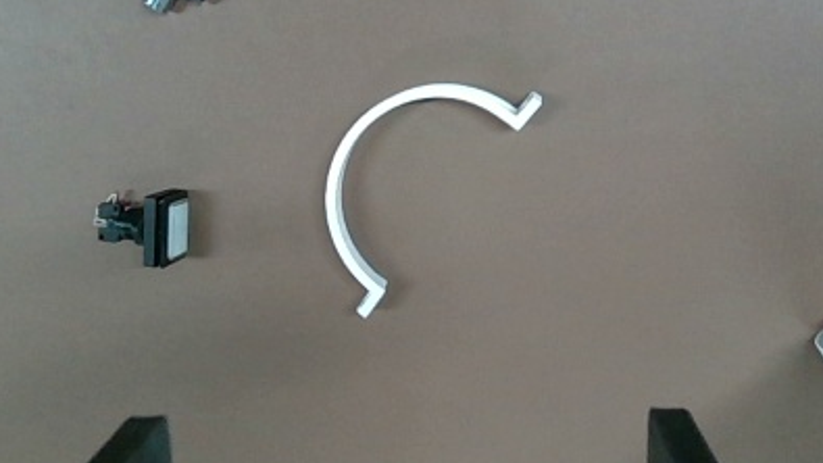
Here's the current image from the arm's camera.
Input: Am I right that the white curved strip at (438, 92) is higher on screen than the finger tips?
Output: Yes.
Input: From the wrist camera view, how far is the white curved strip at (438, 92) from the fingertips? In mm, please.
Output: The Euclidean distance from the gripper fingertips to the white curved strip at (438, 92) is 412 millimeters.
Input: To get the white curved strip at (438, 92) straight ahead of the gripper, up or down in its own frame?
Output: For pointing at the white curved strip at (438, 92), the required vertical shift in the gripper's frame is up.
